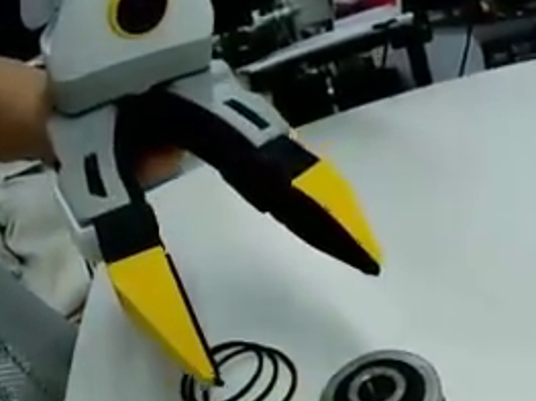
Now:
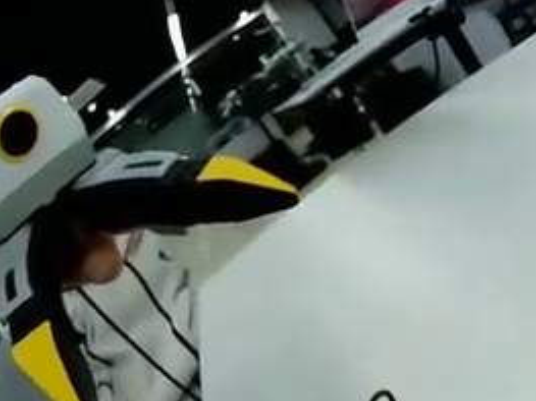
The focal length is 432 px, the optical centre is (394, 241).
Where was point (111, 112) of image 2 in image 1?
hidden
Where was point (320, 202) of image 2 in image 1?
hidden
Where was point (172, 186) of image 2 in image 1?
moved
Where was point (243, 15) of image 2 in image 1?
out of view
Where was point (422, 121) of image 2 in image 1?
[351, 117]
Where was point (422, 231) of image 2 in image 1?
hidden
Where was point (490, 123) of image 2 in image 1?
[397, 135]
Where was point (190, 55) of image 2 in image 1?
out of view
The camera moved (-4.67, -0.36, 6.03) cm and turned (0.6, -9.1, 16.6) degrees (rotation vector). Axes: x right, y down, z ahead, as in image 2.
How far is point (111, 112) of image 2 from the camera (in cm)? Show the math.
In image 1: hidden, so can't triangulate
Depth by eye ≈ 356.6 cm
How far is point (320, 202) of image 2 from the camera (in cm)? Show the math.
In image 1: hidden, so can't triangulate
Depth by eye ≈ 45.8 cm
